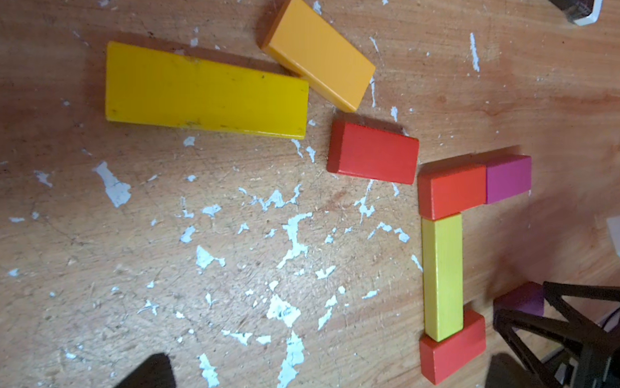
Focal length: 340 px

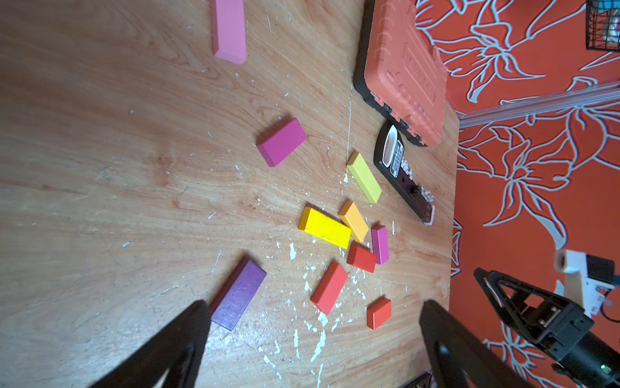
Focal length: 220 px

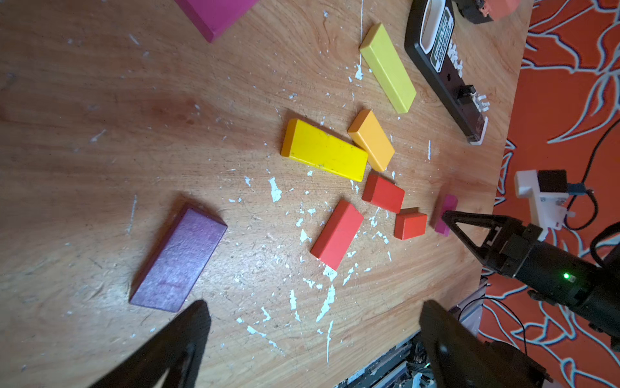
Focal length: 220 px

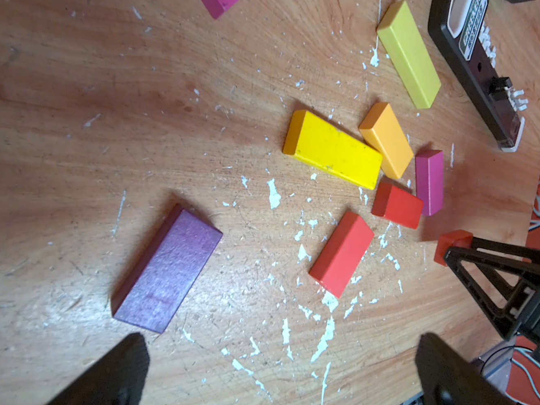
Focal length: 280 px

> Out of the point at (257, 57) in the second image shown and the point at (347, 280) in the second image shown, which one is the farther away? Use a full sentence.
In terms of distance to the camera, between the point at (257, 57) in the second image shown and the point at (347, 280) in the second image shown the larger belongs to the point at (347, 280) in the second image shown.
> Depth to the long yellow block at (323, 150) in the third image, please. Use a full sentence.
The camera sees the long yellow block at (323, 150) in the third image at a depth of 18.8 cm.
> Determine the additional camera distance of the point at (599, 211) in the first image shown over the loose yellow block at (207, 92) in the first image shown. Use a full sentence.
The point at (599, 211) in the first image shown is more remote from the camera than the loose yellow block at (207, 92) in the first image shown by 22.3 cm.
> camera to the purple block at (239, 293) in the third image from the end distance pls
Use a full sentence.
The z-distance from the camera to the purple block at (239, 293) in the third image from the end is 21.6 cm.
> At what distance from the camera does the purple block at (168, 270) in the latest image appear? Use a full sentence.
The depth at the purple block at (168, 270) in the latest image is 14.8 cm.
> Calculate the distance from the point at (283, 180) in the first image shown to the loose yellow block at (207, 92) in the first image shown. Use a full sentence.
The segment joining the point at (283, 180) in the first image shown and the loose yellow block at (207, 92) in the first image shown has a length of 6.2 cm.
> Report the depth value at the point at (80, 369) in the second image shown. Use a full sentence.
From the look of it, the point at (80, 369) in the second image shown is 15.3 cm from the camera.
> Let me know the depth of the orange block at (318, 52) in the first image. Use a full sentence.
The z-distance from the camera to the orange block at (318, 52) in the first image is 17.6 cm.
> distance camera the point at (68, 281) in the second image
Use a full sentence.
The point at (68, 281) in the second image lies at roughly 15.0 cm from the camera.
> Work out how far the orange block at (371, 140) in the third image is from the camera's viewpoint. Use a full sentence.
Measured from the camera, the orange block at (371, 140) in the third image is 22.3 cm away.
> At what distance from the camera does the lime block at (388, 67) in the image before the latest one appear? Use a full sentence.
The camera sees the lime block at (388, 67) in the image before the latest one at a depth of 22.3 cm.
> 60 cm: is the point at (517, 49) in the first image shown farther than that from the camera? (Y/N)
N
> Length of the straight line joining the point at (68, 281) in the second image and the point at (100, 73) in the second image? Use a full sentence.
The Euclidean distance from the point at (68, 281) in the second image to the point at (100, 73) in the second image measures 14.1 cm.
